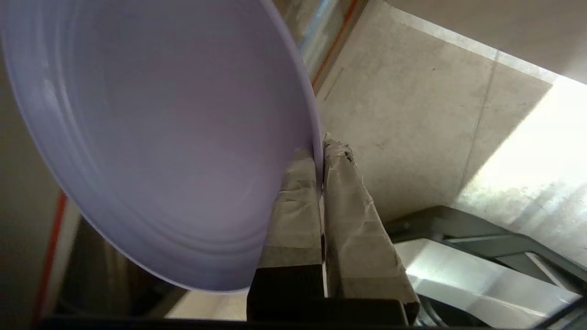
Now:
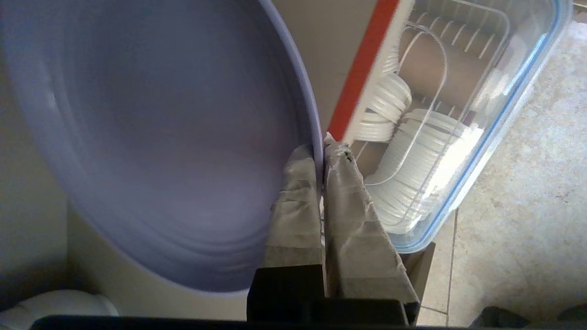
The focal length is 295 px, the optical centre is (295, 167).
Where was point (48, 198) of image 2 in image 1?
out of view
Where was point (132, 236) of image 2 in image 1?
moved
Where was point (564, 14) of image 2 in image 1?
out of view
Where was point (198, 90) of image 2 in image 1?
out of view
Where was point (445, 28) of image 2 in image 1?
out of view
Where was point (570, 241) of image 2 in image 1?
[379, 177]
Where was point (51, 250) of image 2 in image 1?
out of view
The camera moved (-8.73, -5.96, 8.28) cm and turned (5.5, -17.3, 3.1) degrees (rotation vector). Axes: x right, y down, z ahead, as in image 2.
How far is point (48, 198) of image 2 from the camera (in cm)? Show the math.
Match in image 1: out of view, so can't triangulate
Estimated depth ≈ 30.7 cm
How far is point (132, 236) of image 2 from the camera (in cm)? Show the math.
Match in image 1: it moved, so can't triangulate
Estimated depth ≈ 16.5 cm
